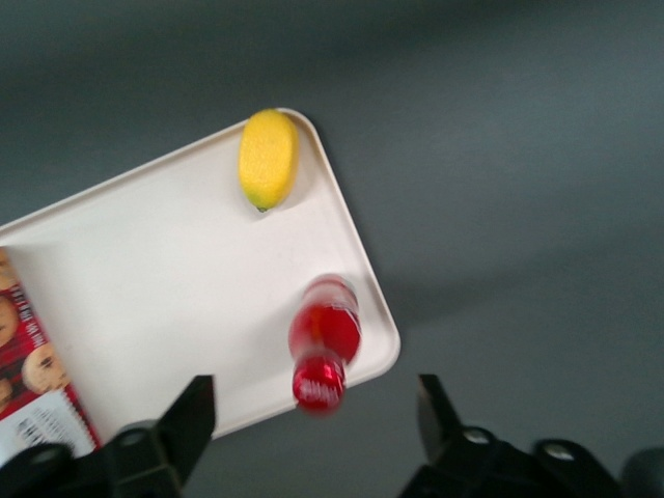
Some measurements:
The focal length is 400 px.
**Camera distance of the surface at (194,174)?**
approximately 36.8 centimeters

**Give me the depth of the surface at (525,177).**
approximately 37.2 centimeters

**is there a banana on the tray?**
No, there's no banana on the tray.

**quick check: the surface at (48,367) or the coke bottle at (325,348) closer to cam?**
the coke bottle at (325,348)

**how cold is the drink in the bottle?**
can't tell from the photo

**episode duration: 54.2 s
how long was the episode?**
The episode lasted 54.2 s.

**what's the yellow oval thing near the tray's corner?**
a lemon

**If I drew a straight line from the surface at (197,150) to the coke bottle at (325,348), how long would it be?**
approximately 23.1 centimeters

